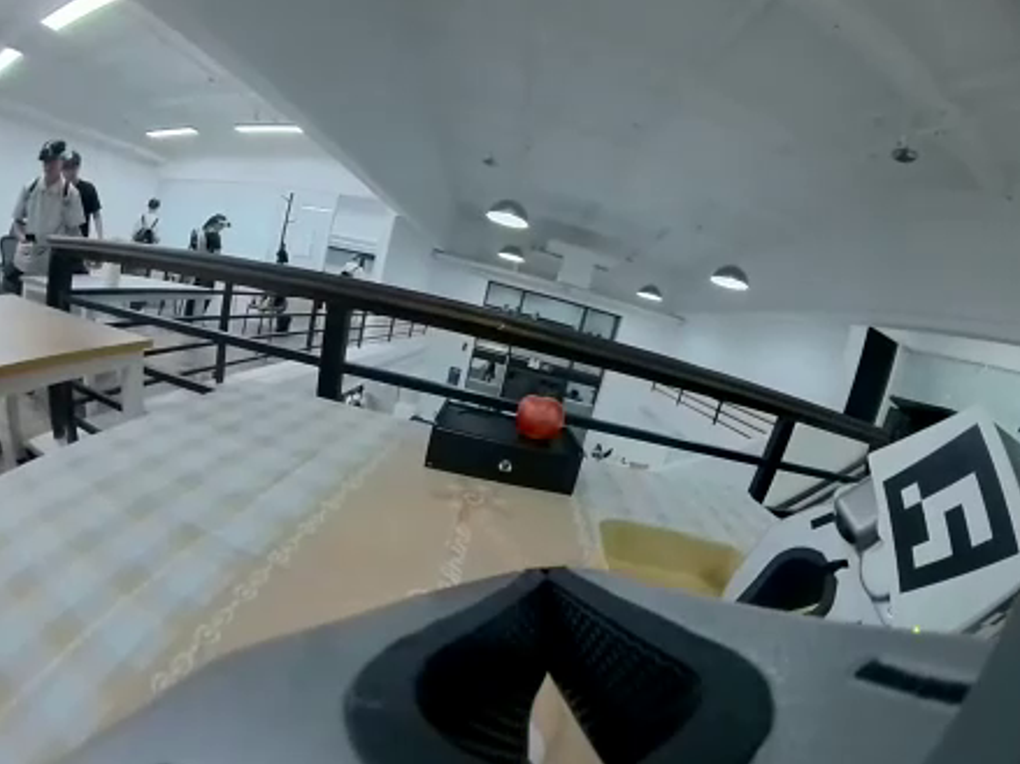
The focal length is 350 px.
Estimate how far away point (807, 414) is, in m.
1.03
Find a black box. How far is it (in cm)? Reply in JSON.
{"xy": [470, 440], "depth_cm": 52.5}
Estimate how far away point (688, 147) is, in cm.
330.3
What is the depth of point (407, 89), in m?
2.67
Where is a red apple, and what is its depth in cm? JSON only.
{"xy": [542, 416], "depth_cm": 57.1}
